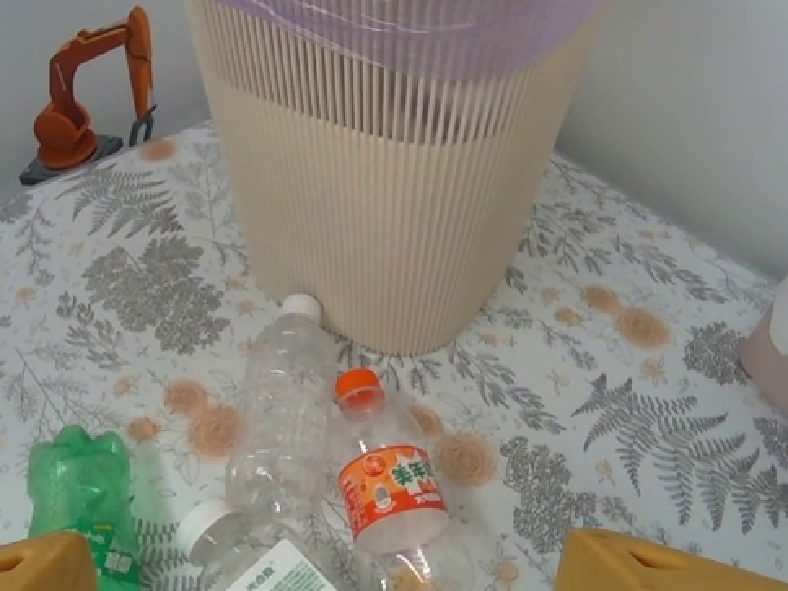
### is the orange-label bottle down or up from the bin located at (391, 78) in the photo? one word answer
down

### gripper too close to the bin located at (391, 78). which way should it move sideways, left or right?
left

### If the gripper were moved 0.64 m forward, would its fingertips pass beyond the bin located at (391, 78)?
yes

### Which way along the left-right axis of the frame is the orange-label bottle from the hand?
right

